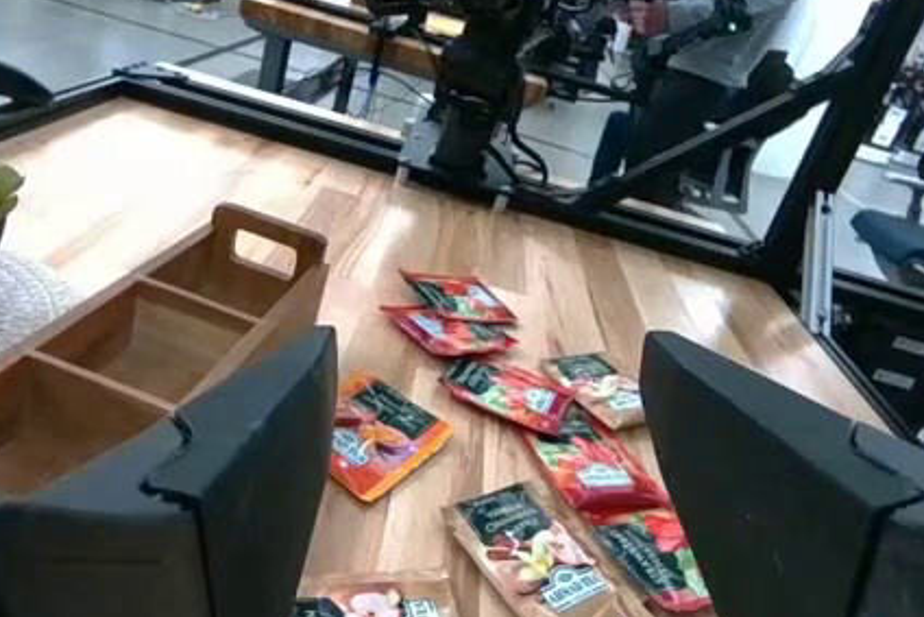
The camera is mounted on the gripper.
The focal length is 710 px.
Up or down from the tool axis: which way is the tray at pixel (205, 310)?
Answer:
Down
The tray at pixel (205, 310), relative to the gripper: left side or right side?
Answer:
Left
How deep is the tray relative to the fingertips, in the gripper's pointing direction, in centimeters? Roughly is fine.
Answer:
21 cm
